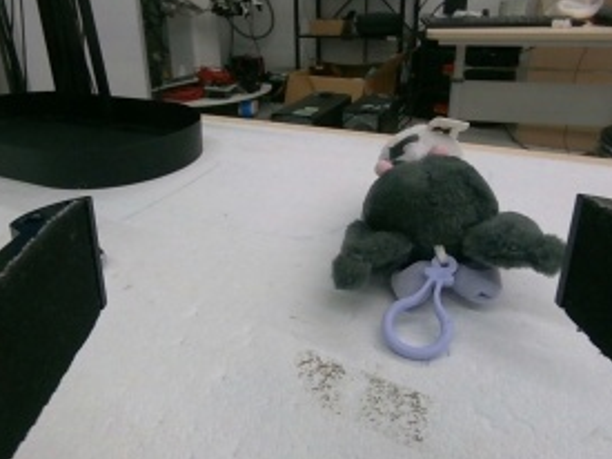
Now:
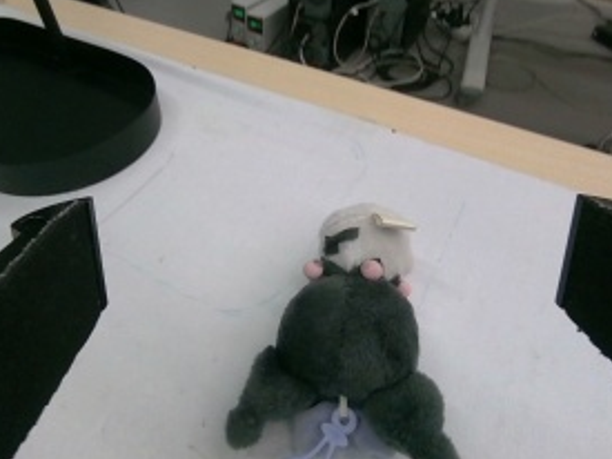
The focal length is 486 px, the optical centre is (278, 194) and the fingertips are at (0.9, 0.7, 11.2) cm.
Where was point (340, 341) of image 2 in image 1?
[429, 184]
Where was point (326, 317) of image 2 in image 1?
[410, 174]
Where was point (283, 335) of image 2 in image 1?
[371, 203]
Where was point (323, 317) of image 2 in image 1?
[408, 174]
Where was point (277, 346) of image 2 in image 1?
[365, 217]
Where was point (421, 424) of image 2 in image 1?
[523, 230]
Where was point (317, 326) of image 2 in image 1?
[404, 180]
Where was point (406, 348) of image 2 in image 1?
[486, 190]
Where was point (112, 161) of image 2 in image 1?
[166, 164]
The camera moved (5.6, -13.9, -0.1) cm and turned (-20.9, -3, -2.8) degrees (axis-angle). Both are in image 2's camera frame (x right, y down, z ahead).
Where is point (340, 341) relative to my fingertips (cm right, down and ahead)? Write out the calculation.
Match in image 1: (429, 184)
Lens distortion: small
Corrected for the turn = (429, 184) rotated by (20.9, 3, 2.8) degrees = (475, 4)
Disparity in y = 4 − 341 = -337 px
Pixels from centre = 4 − 194 = -190 px
Depth = (focal length × move down − pixels from centre × move ahead) ÷ disparity = (486 × (-13.9) − (-190) × (-0.1)) ÷ (-337) = (-6755.4 − 19) ÷ (-337) = -6774.4 ÷ (-337) = 20.1 cm
Right of the camera = (x − centre x) × depth ÷ focal length = (340 − 278) × 20.1 ÷ 486 = 2.6 cm
Down from the camera = (y − centre y) × depth ÷ focal length = (341 − 194) × 20.1 ÷ 486 = 6.1 cm
From the fingertips = (right, down, depth) − fingertips = (2.6, 6.1, 20.1) − (0.9, 0.7, 11.2) = (1.7, 5.4, 8.9) cm
Is that point where the fingertips would close? no
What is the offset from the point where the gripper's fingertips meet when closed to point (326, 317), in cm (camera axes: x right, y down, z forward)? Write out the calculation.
Match in image 1: (410, 174)
Lens distortion: small
Corrected for the turn = (410, 174) rotated by (20.9, 3, 2.8) degrees = (456, -9)
Disparity in y = -9 − 317 = -326 px
Pixels from centre = -9 − 194 = -203 px
Depth = (focal length × move down − pixels from centre × move ahead) ÷ disparity = (486 × (-13.9) − (-203) × (-0.1)) ÷ (-326) = (-6755.4 − 20.3) ÷ (-326) = -6775.7 ÷ (-326) = 20.8 cm
Right of the camera = (x − centre x) × depth ÷ focal length = (326 − 278) × 20.8 ÷ 486 = 2.1 cm
Down from the camera = (y − centre y) × depth ÷ focal length = (317 − 194) × 20.8 ÷ 486 = 5.3 cm
From the fingertips = (right, down, depth) − fingertips = (2.1, 5.3, 20.8) − (0.9, 0.7, 11.2) = (1.2, 4.6, 9.6) cm
Is that point where the fingertips would close? no
